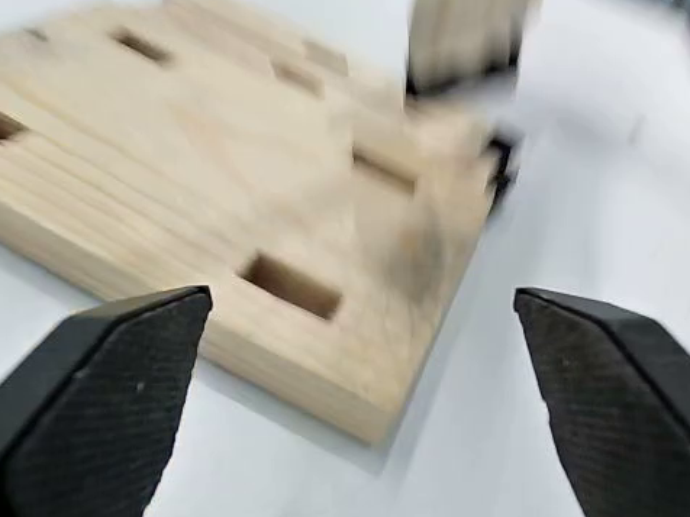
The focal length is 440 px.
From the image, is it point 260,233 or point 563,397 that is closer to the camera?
point 563,397

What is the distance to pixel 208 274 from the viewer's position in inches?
6.12

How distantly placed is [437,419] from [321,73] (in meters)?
0.23

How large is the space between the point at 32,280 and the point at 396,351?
13.0cm

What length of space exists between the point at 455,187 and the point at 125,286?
164 millimetres

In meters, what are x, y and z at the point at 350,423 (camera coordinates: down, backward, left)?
(0.056, -0.147, -0.002)

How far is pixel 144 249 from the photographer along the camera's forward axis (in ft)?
0.51

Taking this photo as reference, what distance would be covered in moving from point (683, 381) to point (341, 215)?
0.495ft

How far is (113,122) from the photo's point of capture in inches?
7.72

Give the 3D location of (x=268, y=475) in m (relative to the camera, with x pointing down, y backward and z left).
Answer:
(0.068, -0.135, 0.024)

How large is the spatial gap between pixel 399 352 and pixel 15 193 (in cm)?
14.5

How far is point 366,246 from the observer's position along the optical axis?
0.606 feet

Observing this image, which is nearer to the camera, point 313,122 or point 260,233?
point 260,233

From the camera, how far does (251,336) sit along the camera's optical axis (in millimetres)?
144

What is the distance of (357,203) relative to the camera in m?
0.20

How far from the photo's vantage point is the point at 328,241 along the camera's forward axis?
18.2 centimetres

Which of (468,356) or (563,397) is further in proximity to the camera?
(468,356)

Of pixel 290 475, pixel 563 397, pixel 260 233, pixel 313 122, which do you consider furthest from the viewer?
pixel 313 122

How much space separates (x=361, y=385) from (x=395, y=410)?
0.52 inches

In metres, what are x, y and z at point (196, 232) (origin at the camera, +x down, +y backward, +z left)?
(-0.010, -0.167, 0.056)

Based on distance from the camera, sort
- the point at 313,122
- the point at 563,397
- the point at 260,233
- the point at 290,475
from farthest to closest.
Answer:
the point at 313,122 → the point at 260,233 → the point at 290,475 → the point at 563,397

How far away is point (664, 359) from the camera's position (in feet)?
0.19

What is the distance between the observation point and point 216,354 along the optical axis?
15.1 cm
